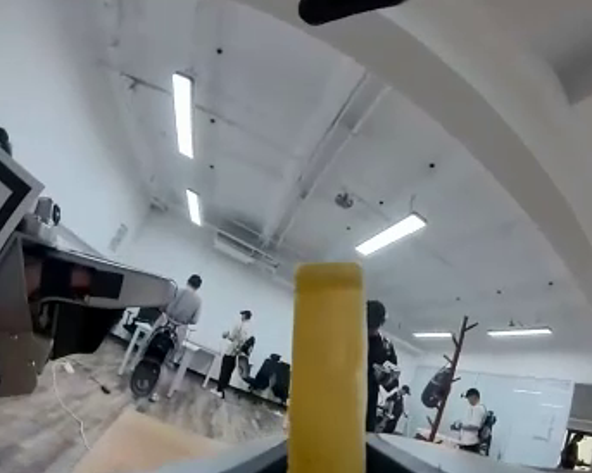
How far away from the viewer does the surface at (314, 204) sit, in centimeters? 443.3cm
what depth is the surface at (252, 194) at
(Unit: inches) 183.5in
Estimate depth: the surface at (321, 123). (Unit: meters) 2.890m
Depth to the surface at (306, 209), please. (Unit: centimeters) 464.4cm
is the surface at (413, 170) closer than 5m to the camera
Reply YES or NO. YES
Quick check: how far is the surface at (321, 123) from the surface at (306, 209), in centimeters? 192.2cm
